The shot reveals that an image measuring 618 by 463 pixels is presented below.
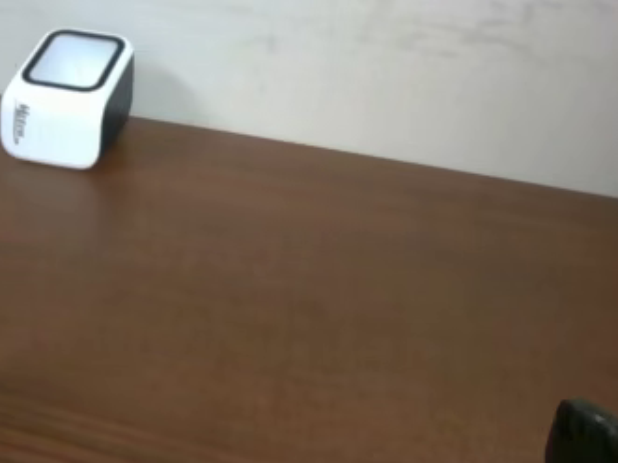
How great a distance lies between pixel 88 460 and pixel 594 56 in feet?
1.776

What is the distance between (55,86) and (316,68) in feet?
0.814

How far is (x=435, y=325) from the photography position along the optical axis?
412mm

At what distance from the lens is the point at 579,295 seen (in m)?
0.472

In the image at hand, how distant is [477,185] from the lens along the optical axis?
24.07 inches

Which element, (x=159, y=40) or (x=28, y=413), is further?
(x=159, y=40)

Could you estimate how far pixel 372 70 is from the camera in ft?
1.943

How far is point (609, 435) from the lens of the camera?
0.085 m

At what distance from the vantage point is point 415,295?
435mm

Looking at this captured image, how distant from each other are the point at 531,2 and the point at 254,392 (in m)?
0.433

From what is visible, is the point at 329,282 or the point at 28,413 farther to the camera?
the point at 329,282

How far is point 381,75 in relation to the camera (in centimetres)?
59.5

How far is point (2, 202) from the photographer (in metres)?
0.451

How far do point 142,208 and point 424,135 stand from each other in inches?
11.74

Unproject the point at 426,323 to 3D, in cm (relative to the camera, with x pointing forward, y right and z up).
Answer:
(41.0, 7.6, -6.0)

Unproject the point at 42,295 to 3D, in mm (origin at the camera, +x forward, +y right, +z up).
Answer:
(367, -168, -41)

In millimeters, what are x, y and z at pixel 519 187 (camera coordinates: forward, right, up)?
(623, 207, 44)

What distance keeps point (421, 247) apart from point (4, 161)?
14.28 inches

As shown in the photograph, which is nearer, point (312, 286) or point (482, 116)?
point (312, 286)

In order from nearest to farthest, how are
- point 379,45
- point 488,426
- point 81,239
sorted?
point 488,426, point 81,239, point 379,45

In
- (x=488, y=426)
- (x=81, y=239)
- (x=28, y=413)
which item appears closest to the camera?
(x=28, y=413)

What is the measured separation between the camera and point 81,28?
58.8 centimetres

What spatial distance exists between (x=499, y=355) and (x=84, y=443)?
25.4 cm
